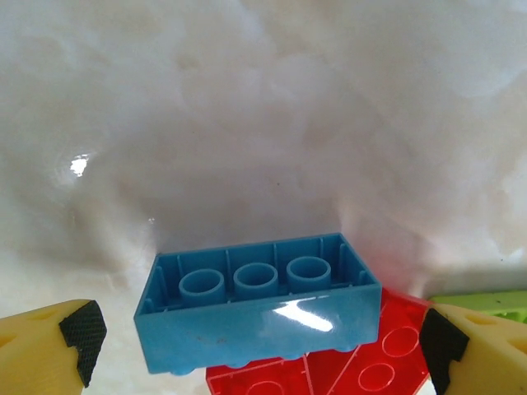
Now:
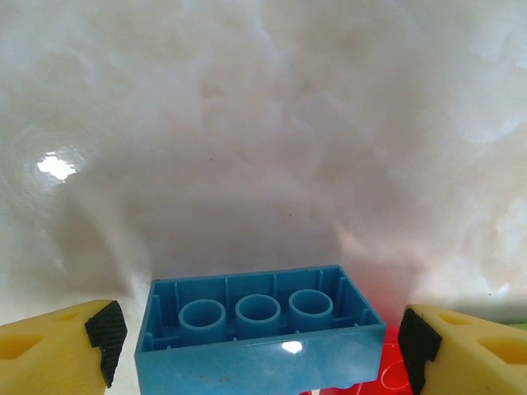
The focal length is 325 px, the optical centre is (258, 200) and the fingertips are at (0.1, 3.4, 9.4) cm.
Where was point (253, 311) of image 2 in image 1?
[251, 278]
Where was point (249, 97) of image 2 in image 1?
[225, 66]
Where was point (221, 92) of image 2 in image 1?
[197, 63]
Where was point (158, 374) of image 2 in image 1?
[157, 335]
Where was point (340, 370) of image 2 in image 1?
[337, 331]
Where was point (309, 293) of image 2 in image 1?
[307, 260]
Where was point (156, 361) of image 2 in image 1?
[154, 323]
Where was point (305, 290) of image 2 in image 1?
[304, 257]
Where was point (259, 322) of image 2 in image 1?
[255, 287]
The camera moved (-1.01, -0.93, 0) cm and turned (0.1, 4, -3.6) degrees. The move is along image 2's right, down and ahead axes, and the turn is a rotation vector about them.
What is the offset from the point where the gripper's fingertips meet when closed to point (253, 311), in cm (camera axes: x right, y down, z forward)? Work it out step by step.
Match in image 1: (251, 278)
Lens distortion: small
With the camera's turn undone = (251, 278) rotated by (-0.1, -4, 3.6) degrees = (223, 278)
Shift in y = 278 - 311 = -33 px
Pixels from centre = 278 - 200 = 78 px
Depth = (focal length * move down - pixels from centre * move ahead) / shift = (325 * (-0.93) - 78 * 0) / (-33) = (-302.25 - 0) / (-33) = -302.25 / (-33) = 9.2 cm
Right of the camera = (x - centre x) * depth / focal length = (253 - 258) * 9.2 / 325 = -0.1 cm
Down from the camera = (y - centre y) * depth / focal length = (311 - 200) * 9.2 / 325 = 3.1 cm
From the fingertips = (right, down, depth) - fingertips = (-0.1, 3.1, 9.2) - (0.1, 3.4, 9.4) = (-0.2, -0.3, -0.2) cm
If I closed now, would that point be between the fingertips? yes
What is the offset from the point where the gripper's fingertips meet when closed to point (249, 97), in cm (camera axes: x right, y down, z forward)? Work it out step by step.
Match in image 1: (225, 66)
Lens distortion: small
With the camera's turn undone = (225, 66) rotated by (-0.1, -4, 3.6) degrees = (210, 63)
Shift in x = 210 - 249 = -39 px
Pixels from centre = 210 - 258 = -48 px
Depth = (focal length * move right - pixels from centre * move ahead) / shift = (325 * (-1.01) - (-48) * 0) / (-39) = (-328.25 - 0) / (-39) = -328.25 / (-39) = 8.4 cm
Right of the camera = (x - centre x) * depth / focal length = (249 - 258) * 8.4 / 325 = -0.2 cm
Down from the camera = (y - centre y) * depth / focal length = (97 - 200) * 8.4 / 325 = -2.7 cm
From the fingertips = (right, down, depth) - fingertips = (-0.2, -2.7, 8.4) - (0.1, 3.4, 9.4) = (-0.3, -6.1, -1.0) cm
If I closed now, would that point be between the fingertips? no
